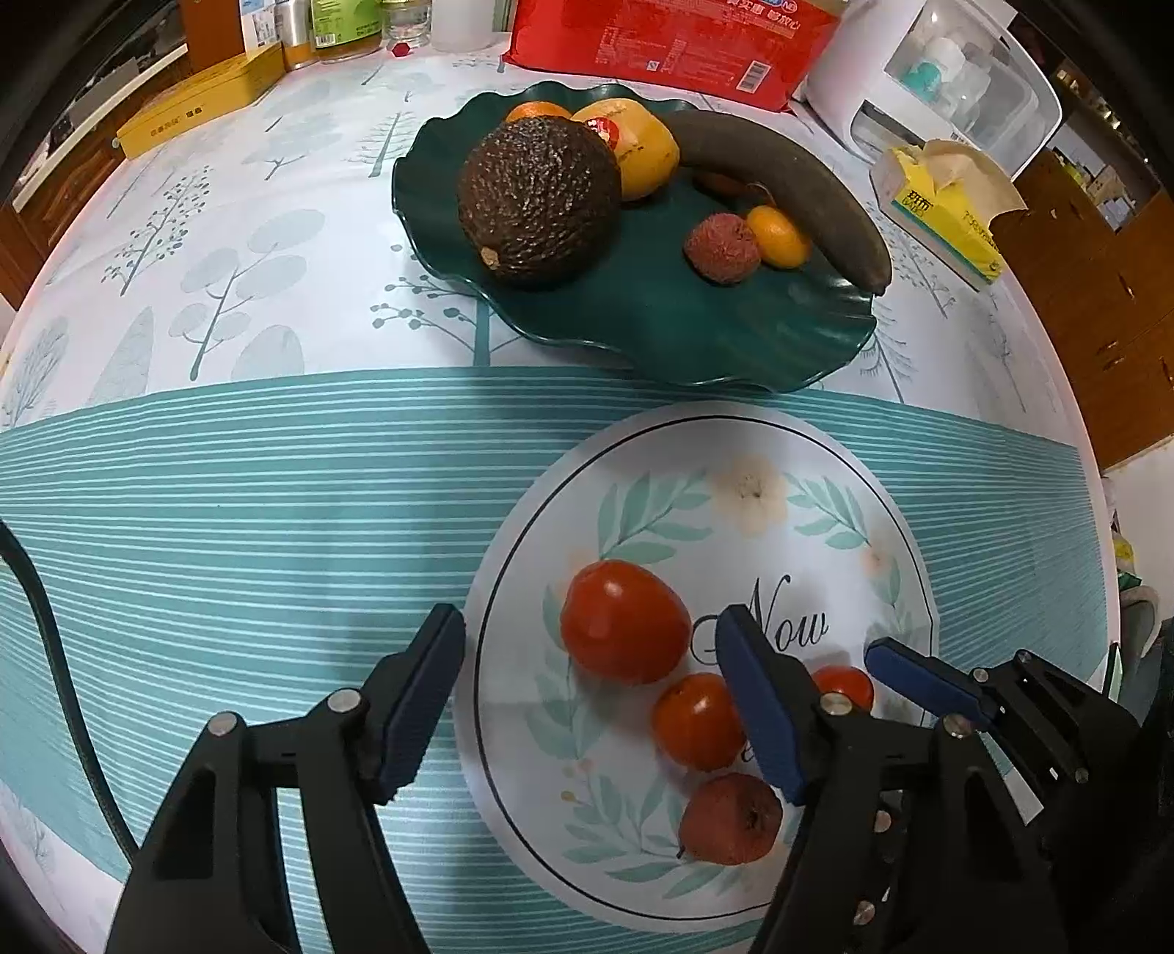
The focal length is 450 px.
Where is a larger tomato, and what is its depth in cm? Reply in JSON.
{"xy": [625, 627], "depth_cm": 11.2}
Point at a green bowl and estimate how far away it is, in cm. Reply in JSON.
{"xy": [780, 329], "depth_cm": 17.1}
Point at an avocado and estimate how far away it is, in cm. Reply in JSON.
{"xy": [540, 183], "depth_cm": 11.8}
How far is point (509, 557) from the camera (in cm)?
13.5
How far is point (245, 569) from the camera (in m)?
0.116
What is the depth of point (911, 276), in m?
0.244
